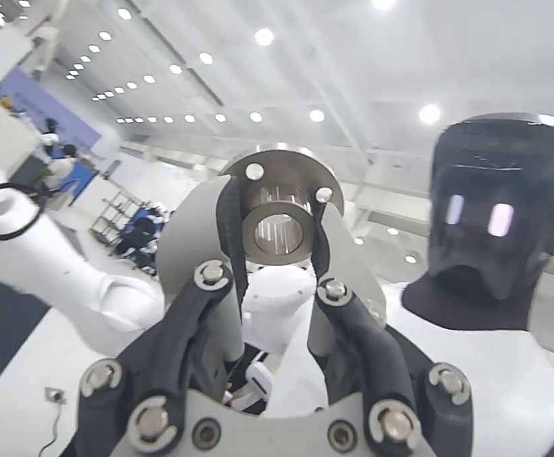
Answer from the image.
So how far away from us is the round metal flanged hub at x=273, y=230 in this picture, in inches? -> 5.6 inches.
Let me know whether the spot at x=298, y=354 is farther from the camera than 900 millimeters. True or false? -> False.
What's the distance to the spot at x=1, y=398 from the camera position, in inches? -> 59.9 inches.
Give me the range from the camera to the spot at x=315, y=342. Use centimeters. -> 9.7 centimeters.
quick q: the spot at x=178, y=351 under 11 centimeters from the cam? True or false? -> True.
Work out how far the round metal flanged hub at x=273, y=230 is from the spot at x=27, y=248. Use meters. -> 0.444 meters.
